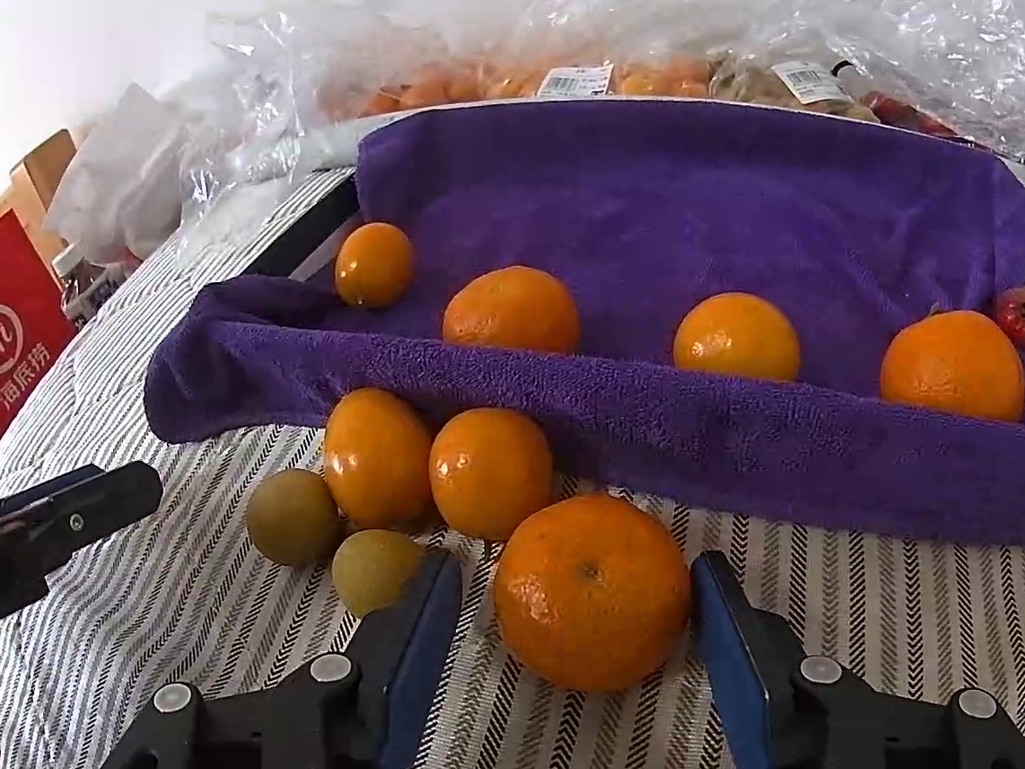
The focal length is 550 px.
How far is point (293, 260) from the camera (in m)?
0.219
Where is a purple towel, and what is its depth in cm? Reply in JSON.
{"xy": [654, 215], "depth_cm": 23.1}
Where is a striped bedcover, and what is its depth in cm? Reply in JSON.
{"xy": [924, 664], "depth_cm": 10.3}
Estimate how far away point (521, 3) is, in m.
0.347
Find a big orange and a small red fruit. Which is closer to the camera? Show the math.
Big orange: at (591, 592), depth ≈ 10.0 cm
Small red fruit: at (1024, 315), depth ≈ 14.4 cm
Depths: 10.0 < 14.4
Closer: big orange
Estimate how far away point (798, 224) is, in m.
0.212
